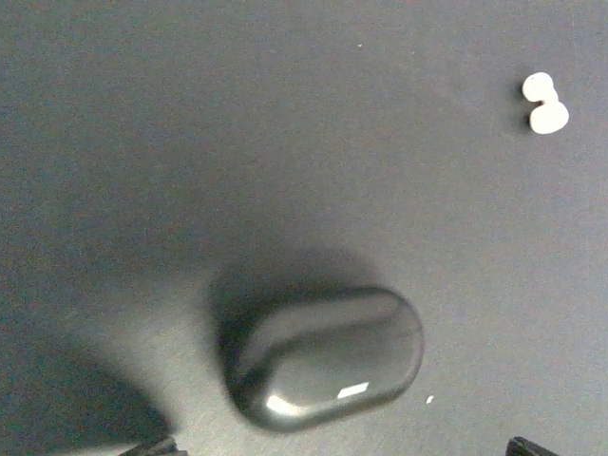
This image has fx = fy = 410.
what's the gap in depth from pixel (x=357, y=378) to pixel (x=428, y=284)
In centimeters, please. 4.3cm
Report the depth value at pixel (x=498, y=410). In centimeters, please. 18.0cm
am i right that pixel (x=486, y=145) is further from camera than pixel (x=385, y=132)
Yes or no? yes
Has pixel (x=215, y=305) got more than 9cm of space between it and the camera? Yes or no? yes
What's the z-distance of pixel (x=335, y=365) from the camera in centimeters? 11.4cm
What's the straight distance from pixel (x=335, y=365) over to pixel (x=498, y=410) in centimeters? 11.3cm
